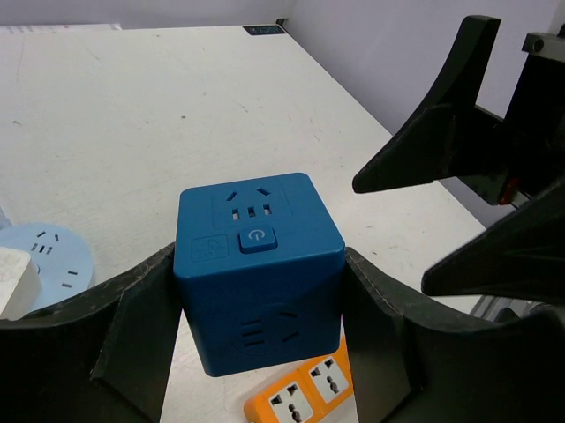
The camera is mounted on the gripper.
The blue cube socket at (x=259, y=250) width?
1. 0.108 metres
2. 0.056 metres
2.

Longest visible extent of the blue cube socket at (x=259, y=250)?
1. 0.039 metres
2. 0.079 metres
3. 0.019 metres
2.

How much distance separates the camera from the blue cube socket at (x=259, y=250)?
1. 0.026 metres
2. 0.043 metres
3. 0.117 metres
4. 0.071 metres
3.

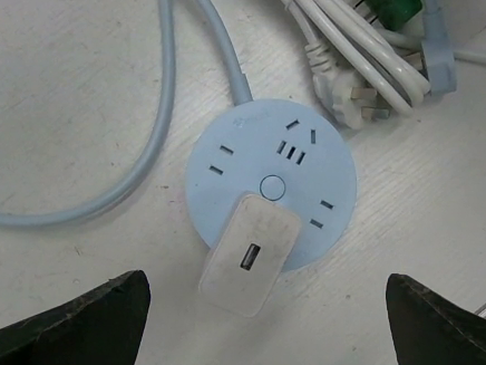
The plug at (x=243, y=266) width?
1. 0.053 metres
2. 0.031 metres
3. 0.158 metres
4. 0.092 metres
2.

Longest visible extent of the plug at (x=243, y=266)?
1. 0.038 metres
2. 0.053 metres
2.

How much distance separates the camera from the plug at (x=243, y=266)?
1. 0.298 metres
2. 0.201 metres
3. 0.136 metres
2.

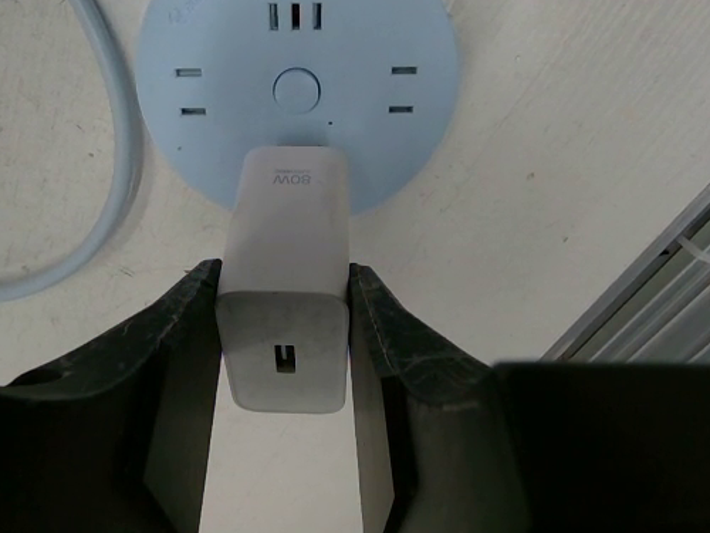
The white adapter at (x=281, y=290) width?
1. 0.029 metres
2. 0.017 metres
1.

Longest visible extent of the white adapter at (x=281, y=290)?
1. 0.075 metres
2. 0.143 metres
1.

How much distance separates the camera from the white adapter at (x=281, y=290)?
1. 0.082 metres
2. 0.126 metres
2.

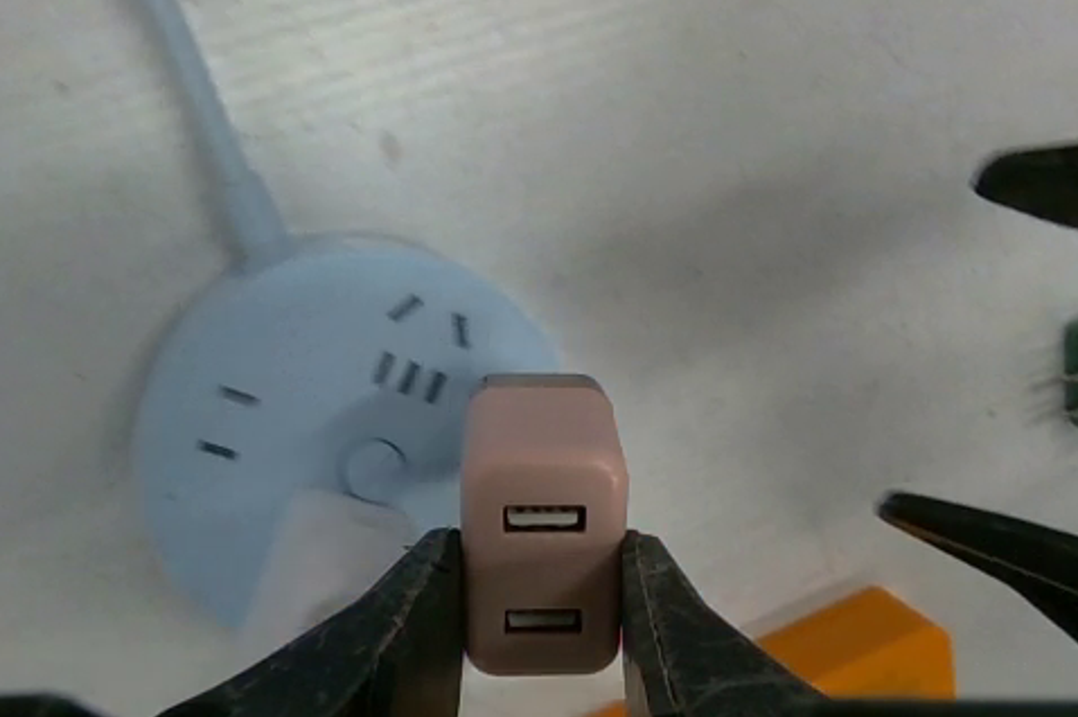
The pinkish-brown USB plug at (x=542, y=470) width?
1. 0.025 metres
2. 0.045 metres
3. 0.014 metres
1.

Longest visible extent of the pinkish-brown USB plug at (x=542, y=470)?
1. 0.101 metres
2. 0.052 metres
2.

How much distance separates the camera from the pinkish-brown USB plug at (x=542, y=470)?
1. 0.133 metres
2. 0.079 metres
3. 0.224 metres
1.

